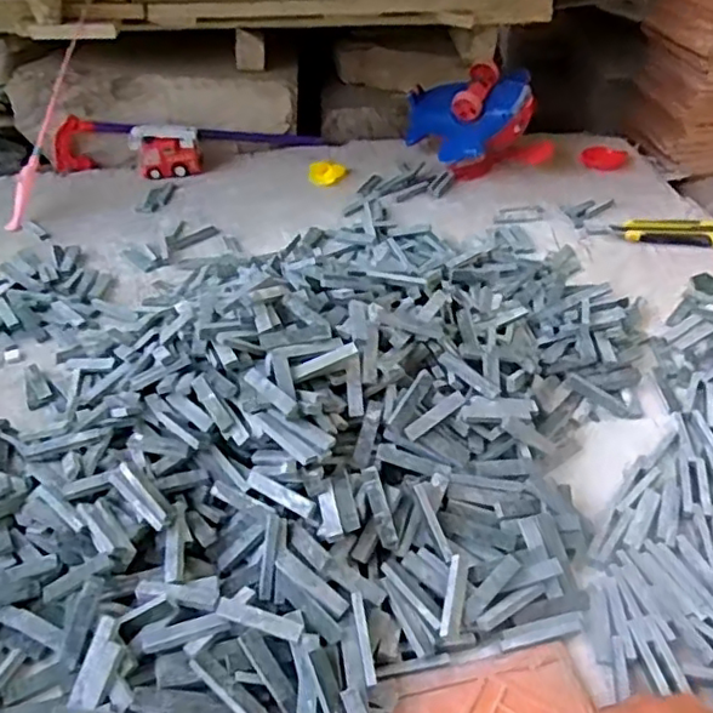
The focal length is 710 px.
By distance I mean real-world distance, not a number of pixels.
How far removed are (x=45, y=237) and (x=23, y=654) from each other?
566mm

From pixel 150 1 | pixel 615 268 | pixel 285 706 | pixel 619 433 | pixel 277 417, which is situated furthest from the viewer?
pixel 150 1

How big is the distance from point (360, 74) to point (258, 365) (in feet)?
2.42

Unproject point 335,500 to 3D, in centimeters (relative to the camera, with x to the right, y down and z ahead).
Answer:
(-1.6, 11.1, 54.8)

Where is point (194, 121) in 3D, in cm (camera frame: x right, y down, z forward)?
(-23.9, -34.7, 104.4)

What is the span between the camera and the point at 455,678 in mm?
501

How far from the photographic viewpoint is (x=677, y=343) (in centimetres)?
73.8

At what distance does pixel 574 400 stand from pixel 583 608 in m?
0.21

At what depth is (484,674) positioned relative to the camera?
0.50 metres

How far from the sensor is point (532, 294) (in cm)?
80.6

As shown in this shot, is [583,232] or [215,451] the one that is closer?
[215,451]

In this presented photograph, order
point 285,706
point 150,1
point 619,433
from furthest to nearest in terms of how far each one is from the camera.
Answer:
point 150,1 > point 619,433 > point 285,706

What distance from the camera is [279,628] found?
0.49 m

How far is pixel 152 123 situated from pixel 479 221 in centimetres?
50.3

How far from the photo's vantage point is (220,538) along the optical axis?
56.3 centimetres

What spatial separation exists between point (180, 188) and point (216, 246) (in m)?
0.16

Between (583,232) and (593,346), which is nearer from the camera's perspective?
(593,346)

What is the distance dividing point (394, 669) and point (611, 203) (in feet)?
2.31

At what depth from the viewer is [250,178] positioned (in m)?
1.03

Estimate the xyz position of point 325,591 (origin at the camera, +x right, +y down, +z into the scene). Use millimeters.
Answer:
(-22, 170, 513)

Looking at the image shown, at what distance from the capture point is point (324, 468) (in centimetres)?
58.2

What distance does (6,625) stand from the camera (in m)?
0.51

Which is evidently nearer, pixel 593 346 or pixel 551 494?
pixel 551 494
